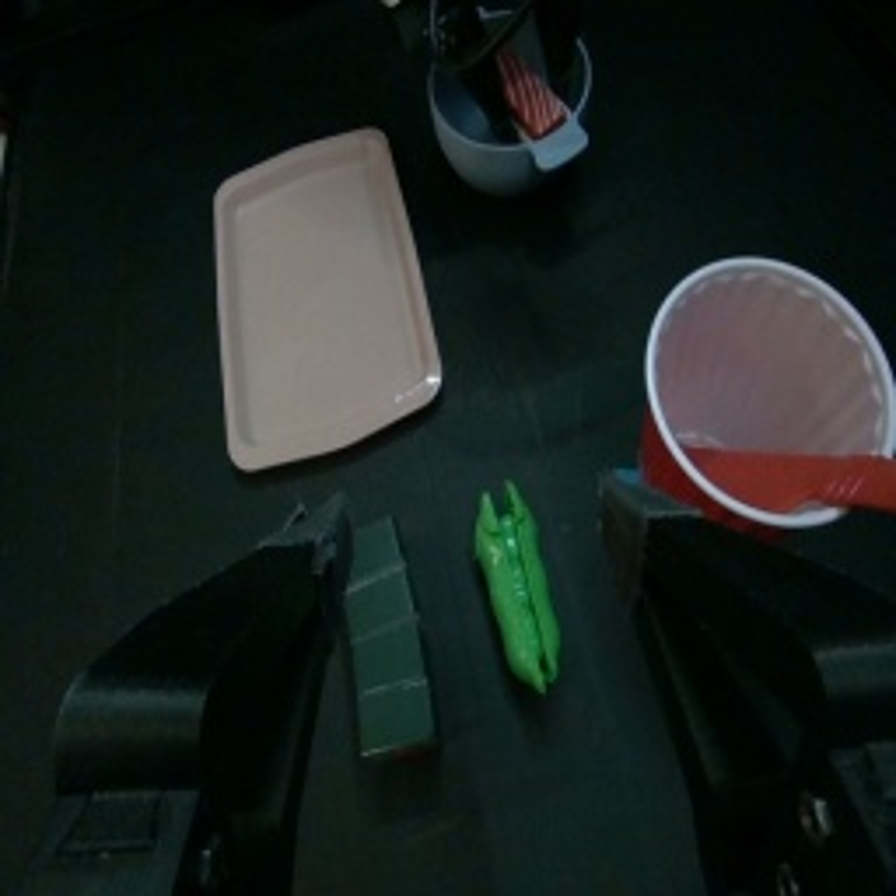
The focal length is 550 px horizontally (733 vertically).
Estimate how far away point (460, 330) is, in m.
0.398
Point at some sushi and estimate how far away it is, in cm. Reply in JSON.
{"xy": [526, 82], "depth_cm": 37.9}
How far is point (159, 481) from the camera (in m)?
0.373
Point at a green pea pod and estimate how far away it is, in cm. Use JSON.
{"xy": [519, 593], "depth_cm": 29.8}
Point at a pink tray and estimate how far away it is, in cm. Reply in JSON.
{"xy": [323, 292], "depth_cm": 42.1}
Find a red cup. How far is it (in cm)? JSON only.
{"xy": [771, 390], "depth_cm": 28.2}
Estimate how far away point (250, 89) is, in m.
0.531
